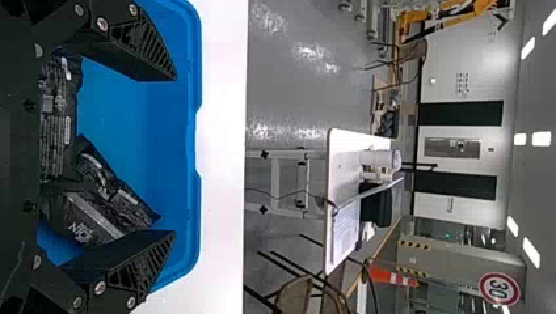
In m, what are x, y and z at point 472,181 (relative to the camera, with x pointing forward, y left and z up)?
(7.939, -5.483, -0.717)

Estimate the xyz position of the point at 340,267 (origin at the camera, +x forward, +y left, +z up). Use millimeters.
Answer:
(2128, -466, -843)

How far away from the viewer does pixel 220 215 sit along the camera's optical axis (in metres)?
0.498

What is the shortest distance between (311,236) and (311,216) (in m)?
1.551

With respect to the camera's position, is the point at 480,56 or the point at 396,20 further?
the point at 480,56

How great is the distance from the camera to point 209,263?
1.573ft

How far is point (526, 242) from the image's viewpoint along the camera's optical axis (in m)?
6.010

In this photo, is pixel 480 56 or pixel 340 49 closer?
pixel 340 49

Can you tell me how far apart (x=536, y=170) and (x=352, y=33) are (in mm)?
5285

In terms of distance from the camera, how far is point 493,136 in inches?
300.43

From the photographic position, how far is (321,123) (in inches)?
111.51

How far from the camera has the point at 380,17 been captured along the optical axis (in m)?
4.339

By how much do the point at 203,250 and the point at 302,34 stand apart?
7.332ft

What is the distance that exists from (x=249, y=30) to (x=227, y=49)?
142.8 cm

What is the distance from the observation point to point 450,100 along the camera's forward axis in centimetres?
807.9

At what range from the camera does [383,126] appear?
490.9cm
